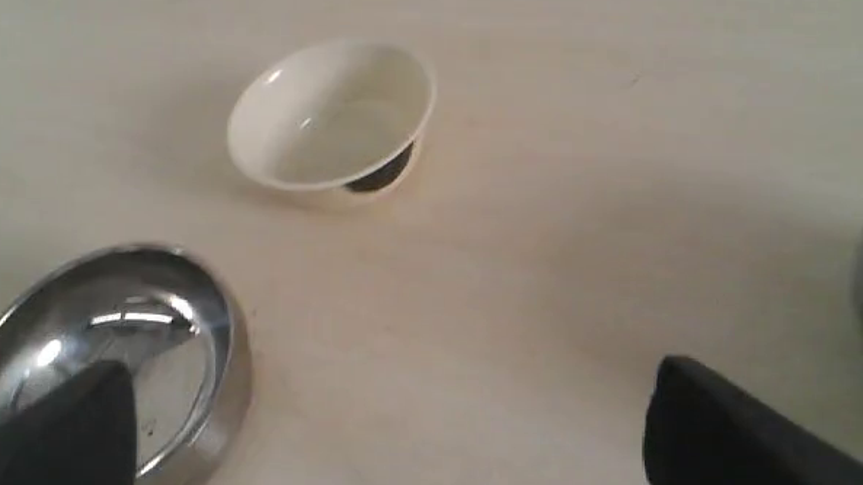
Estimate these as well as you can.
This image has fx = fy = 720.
> Does the ray from the fingers go within 2.9 centimeters of the white bowl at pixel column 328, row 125? Return JSON.
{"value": false}
> Along the approach axis only, how far from the fingertips to the white bowl (centimetres)? Return JSON.
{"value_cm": 36.5}
